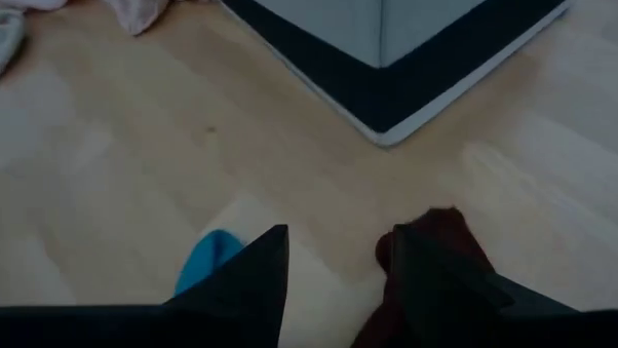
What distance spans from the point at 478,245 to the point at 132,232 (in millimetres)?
226

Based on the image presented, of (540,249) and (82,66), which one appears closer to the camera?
(540,249)

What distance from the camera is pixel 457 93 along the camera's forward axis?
23.5cm

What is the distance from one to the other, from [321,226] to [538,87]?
0.18 meters

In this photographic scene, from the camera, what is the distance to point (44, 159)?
275mm

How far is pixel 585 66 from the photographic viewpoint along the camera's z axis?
24.1cm

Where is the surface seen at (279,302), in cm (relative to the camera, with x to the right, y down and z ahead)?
(-0.8, 3.4, 8.7)

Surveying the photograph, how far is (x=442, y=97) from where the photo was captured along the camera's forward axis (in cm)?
22.4

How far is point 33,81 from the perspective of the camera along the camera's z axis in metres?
0.32

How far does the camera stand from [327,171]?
0.23 metres

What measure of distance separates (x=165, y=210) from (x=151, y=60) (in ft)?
0.52

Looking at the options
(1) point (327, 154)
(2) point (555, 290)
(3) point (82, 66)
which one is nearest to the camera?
(2) point (555, 290)

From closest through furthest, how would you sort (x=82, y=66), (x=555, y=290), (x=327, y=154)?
(x=555, y=290) → (x=327, y=154) → (x=82, y=66)

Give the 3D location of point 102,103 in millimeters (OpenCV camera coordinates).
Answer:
(-184, -63, 295)

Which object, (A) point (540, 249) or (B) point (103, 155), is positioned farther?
(B) point (103, 155)

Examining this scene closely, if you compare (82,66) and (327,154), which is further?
(82,66)

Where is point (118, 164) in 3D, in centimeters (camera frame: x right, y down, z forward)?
(-15.0, -0.7, 26.1)

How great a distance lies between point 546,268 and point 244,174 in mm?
194

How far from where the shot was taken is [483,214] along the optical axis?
0.20m

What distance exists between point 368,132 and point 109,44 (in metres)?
0.28

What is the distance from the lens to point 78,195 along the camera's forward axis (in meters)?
0.25

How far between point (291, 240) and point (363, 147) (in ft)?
0.27

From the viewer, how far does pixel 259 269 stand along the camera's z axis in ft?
0.23
